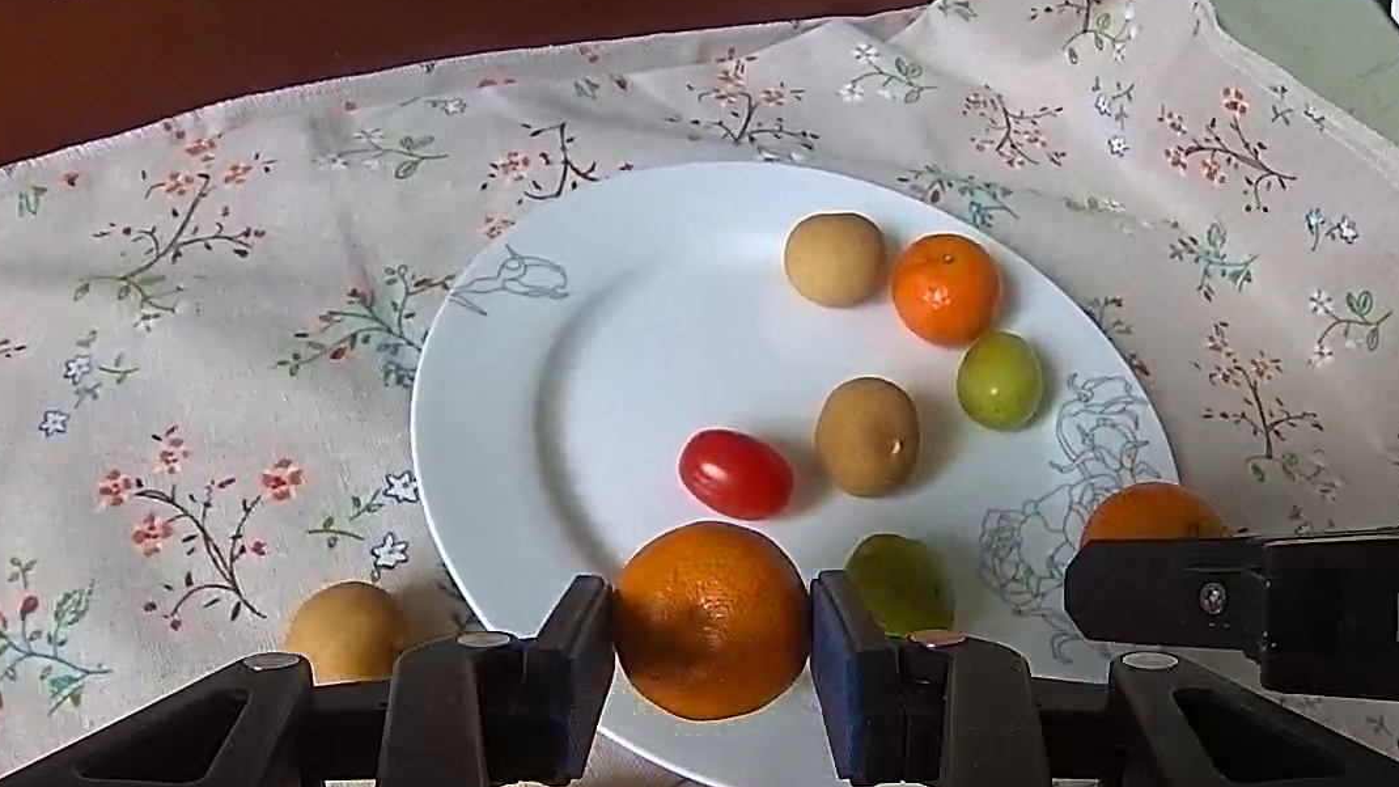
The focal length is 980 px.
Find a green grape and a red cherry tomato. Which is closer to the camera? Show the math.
Green grape: pixel (1000, 379), depth ≈ 25.8 cm
Red cherry tomato: pixel (734, 470), depth ≈ 22.4 cm
Depths: 22.4 < 25.8
Closer to the camera: red cherry tomato
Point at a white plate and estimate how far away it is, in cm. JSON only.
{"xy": [535, 428], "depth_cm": 23.5}
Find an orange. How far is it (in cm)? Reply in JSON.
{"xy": [712, 618], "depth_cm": 13.9}
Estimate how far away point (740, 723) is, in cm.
18.8
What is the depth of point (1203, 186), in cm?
35.5
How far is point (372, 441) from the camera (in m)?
0.230
